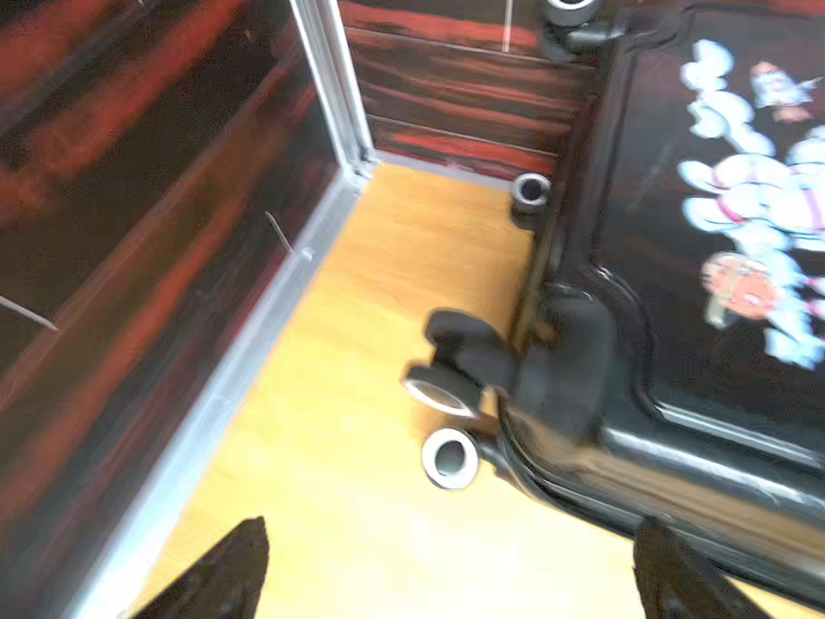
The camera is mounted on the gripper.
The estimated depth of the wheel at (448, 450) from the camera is 37.1 cm.
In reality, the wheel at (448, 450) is 5.7 cm wide.
